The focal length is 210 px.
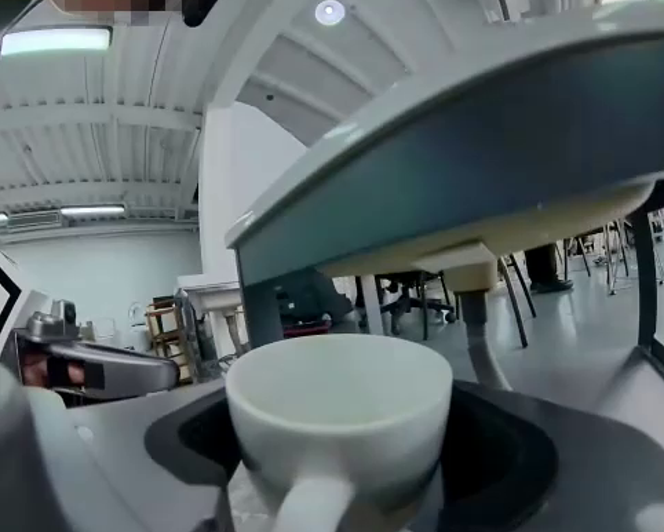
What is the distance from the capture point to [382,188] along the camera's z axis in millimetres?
148

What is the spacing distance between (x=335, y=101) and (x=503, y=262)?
7175mm

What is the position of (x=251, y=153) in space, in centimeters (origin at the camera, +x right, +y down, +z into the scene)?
(-122.0, -169.4, 287.2)

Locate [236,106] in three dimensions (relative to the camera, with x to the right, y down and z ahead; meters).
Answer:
(-1.579, -2.599, 2.818)

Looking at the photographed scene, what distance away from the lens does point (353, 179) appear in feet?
0.541

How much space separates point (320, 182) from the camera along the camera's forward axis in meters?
0.190

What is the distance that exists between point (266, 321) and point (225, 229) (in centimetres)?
156.2

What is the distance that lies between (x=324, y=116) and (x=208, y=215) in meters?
6.399

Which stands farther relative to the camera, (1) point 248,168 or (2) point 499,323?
(1) point 248,168

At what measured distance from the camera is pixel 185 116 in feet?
6.115

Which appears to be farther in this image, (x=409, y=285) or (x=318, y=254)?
(x=409, y=285)

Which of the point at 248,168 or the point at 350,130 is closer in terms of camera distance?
the point at 350,130

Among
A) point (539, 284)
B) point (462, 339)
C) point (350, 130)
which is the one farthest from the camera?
point (539, 284)

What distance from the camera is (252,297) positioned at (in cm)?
36.1

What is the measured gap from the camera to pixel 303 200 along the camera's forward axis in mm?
209

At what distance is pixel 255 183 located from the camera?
2846mm

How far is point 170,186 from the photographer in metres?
3.111

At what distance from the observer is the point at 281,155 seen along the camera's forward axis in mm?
3299

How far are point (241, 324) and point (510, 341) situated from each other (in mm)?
1748

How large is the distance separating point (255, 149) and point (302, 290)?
2.617m

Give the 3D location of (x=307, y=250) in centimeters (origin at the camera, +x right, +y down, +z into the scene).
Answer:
(-2.4, -1.6, 21.0)

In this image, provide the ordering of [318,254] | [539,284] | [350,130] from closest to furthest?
[350,130] < [318,254] < [539,284]

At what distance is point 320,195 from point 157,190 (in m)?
4.344
